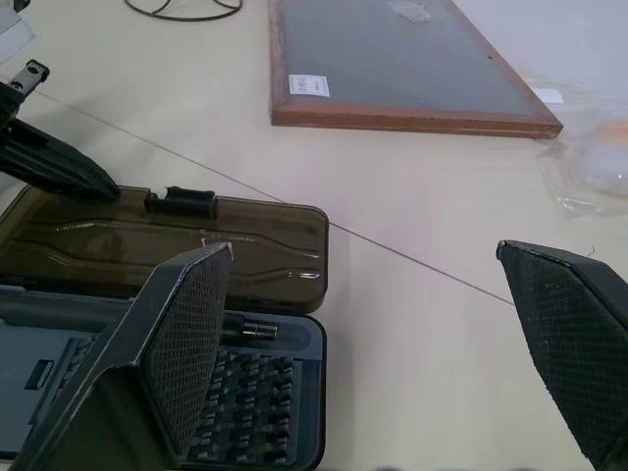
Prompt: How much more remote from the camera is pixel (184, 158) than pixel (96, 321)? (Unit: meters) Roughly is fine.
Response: 0.13

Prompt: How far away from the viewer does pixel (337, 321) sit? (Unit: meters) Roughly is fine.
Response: 0.23

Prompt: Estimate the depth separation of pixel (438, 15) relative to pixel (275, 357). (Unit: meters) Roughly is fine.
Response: 0.39

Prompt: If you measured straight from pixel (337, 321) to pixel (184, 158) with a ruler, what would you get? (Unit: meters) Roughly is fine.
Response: 0.19

